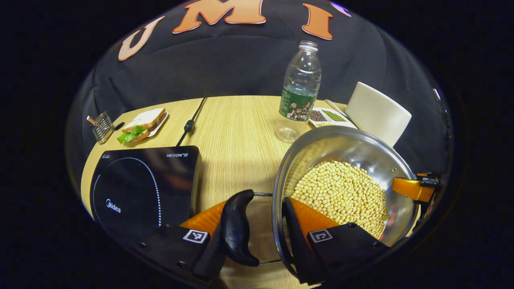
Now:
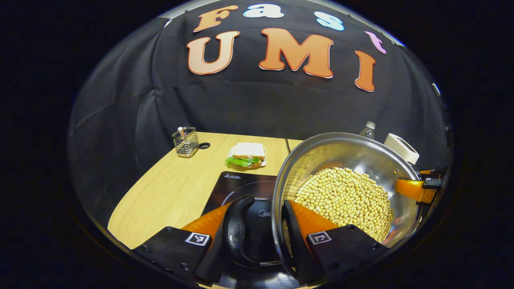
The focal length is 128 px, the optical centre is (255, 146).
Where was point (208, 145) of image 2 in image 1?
[123, 125]
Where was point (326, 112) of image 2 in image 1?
[261, 62]
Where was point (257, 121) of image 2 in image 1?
[175, 88]
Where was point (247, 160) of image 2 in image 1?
[136, 134]
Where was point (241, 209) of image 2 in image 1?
on the gripper
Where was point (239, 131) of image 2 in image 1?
[162, 103]
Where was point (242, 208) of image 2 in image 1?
on the gripper
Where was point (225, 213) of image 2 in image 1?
on the gripper
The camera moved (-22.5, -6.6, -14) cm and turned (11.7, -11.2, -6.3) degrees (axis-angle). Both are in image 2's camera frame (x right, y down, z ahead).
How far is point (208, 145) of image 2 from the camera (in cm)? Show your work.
Match in image 1: (123, 125)
Lens distortion: too large to triangulate
Estimated depth ~ 55.7 cm
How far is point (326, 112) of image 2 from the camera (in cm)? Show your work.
Match in image 1: (261, 62)
Lens distortion: too large to triangulate
Estimated depth ~ 55.8 cm
